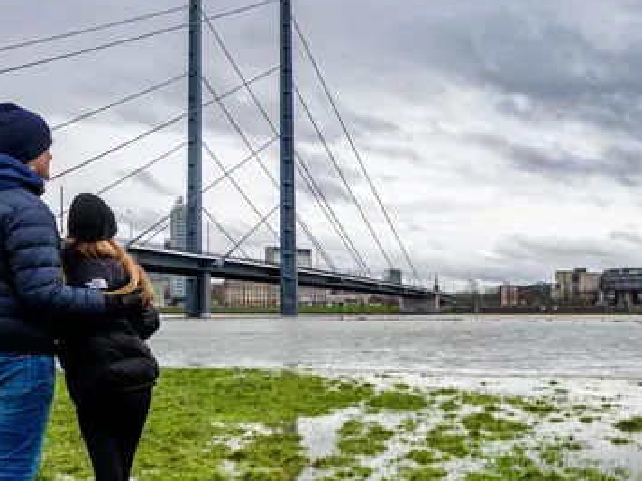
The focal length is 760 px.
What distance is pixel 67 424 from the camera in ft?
34.1

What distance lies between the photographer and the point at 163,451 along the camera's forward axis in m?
8.51

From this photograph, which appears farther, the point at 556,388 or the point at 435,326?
the point at 435,326

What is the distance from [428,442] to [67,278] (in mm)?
5723

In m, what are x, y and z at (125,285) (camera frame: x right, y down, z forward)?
(-1.06, 0.26, 4.40)

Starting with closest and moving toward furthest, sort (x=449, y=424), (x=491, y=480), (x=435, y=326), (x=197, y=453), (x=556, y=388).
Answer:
(x=491, y=480), (x=197, y=453), (x=449, y=424), (x=556, y=388), (x=435, y=326)

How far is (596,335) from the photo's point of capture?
44724 millimetres

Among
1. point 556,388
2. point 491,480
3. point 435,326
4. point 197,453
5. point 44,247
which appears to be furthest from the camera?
point 435,326

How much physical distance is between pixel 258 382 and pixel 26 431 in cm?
1211

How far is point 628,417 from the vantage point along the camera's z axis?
10.7 metres

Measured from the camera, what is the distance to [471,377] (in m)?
18.1

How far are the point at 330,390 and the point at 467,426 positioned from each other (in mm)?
5136

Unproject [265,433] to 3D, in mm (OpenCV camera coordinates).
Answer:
(-671, 2459, 9796)

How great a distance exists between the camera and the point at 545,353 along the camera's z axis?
1102 inches

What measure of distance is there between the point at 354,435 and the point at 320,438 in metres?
0.47

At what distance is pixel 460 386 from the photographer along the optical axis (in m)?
15.8

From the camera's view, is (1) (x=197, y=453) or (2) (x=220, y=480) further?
(1) (x=197, y=453)

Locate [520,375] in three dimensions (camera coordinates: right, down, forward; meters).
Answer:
(5.00, 3.41, 18.57)

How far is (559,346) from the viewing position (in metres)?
33.1

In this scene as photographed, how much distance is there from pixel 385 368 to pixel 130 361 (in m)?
17.4

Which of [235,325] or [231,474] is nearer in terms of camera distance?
[231,474]

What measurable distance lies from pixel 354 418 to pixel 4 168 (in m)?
7.69

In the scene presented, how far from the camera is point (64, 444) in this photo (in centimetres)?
898
